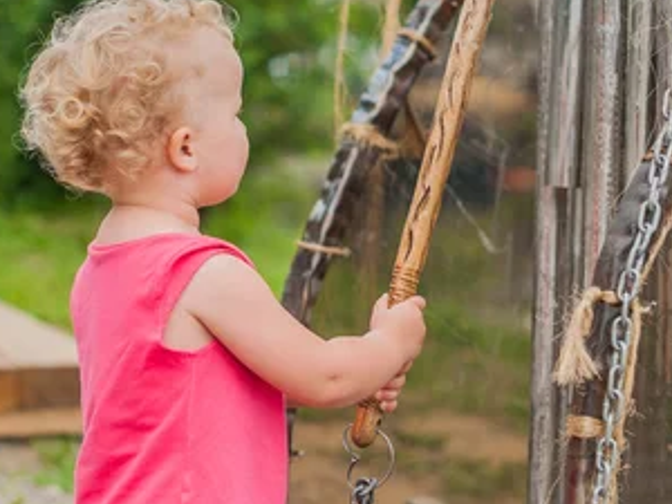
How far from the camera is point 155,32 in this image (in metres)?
2.08

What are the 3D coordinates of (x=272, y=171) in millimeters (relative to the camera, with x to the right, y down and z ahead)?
(-466, -588, 11204)

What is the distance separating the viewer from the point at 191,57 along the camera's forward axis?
2088 millimetres

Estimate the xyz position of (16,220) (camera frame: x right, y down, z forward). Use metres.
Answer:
(-2.28, -0.22, 10.90)

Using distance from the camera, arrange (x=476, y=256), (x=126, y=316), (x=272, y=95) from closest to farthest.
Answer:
(x=126, y=316) → (x=476, y=256) → (x=272, y=95)

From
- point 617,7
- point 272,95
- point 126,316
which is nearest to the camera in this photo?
point 126,316

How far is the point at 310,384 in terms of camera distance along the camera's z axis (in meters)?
2.09

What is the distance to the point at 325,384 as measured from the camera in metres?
2.10

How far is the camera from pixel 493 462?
409 cm

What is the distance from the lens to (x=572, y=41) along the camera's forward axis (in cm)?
271

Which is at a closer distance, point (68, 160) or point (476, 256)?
point (68, 160)

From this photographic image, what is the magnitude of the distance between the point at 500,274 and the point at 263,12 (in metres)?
6.41

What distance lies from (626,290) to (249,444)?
1.82ft

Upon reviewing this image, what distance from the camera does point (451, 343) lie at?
12.8 feet

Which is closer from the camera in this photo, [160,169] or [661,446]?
[160,169]

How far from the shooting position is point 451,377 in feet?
12.9

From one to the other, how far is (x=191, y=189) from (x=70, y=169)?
17 cm

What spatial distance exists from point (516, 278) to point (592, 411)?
5.81 ft

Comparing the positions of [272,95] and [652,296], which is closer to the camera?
[652,296]

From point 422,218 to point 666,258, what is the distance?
0.56 m

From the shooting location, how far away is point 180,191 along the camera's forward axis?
2.13 meters

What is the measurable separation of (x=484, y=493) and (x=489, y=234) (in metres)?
0.76

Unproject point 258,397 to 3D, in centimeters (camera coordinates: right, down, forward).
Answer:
(-11, 20, 216)
